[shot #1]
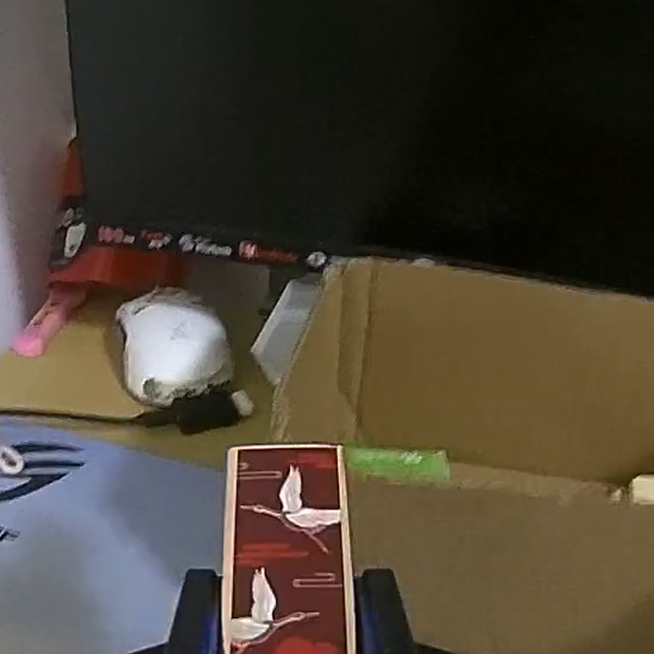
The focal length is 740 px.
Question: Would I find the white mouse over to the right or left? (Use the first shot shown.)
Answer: left

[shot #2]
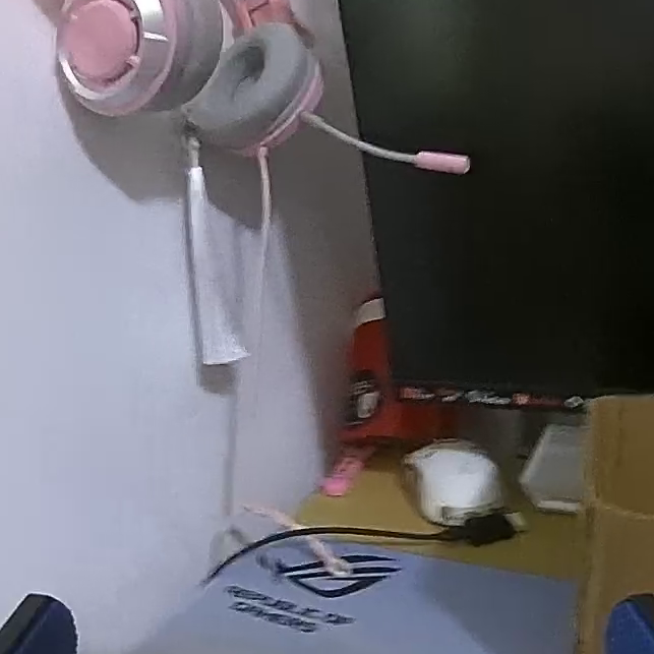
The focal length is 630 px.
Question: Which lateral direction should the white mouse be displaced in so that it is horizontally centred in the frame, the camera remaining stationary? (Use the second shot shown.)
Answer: left

